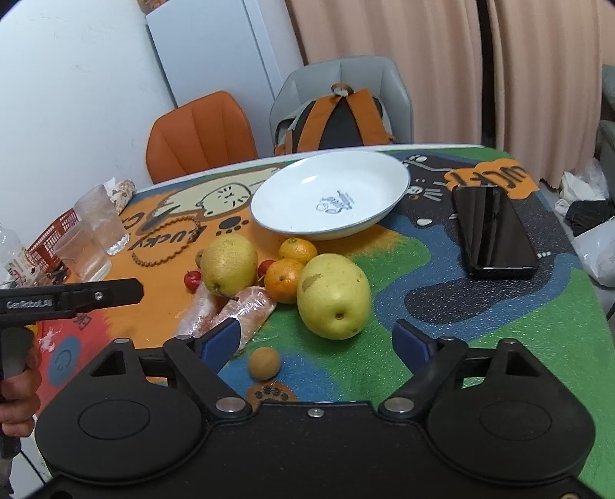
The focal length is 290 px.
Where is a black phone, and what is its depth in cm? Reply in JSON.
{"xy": [498, 250], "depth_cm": 24.3}
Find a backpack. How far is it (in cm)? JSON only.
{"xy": [346, 118], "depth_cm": 74.1}
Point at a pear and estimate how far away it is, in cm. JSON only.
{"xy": [229, 262], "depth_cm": 26.6}
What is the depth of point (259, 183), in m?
0.51
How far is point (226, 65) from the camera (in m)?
0.97
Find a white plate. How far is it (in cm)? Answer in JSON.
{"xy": [336, 194], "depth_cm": 39.8}
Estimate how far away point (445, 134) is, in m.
1.42
